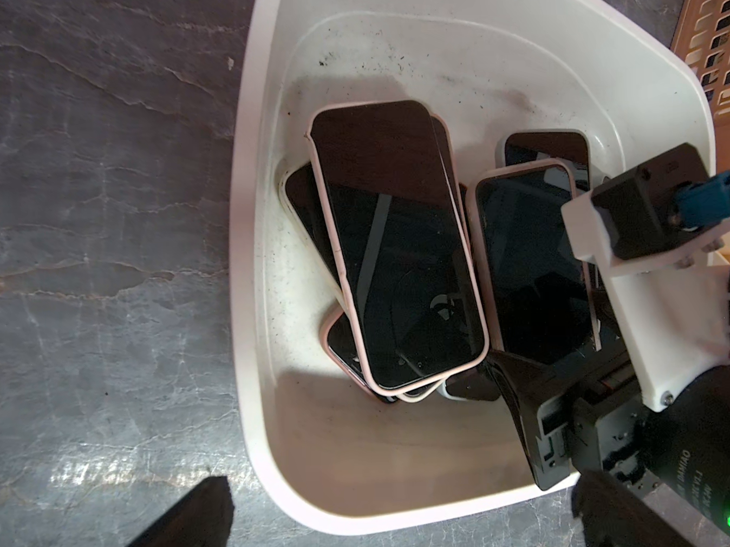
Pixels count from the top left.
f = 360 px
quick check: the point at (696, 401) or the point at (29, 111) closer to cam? the point at (696, 401)
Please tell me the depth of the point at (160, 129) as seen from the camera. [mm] 205 mm
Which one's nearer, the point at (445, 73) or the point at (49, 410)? the point at (49, 410)
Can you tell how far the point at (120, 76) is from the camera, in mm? 200 mm
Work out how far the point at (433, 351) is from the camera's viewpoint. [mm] 198 mm
